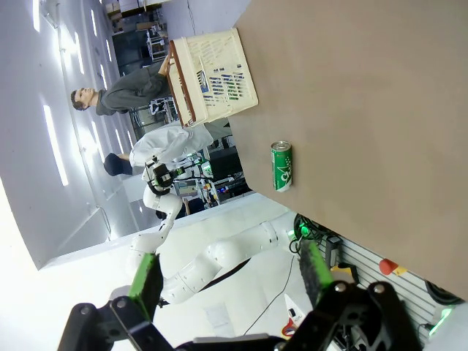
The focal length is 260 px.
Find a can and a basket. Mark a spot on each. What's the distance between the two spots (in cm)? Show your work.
Can: pixel (281, 153), depth ≈ 64.8 cm
Basket: pixel (208, 74), depth ≈ 70.7 cm
Offset in the image plane ≈ 30.2 cm
Depth offset = 70.7 − 64.8 = 5.9 cm
Total distance = √(offset in the image plane² + depth offset²) = √(30.2² + 5.9²) = 30.8 cm
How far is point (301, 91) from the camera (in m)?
0.528
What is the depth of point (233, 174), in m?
3.599
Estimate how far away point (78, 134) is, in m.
3.675
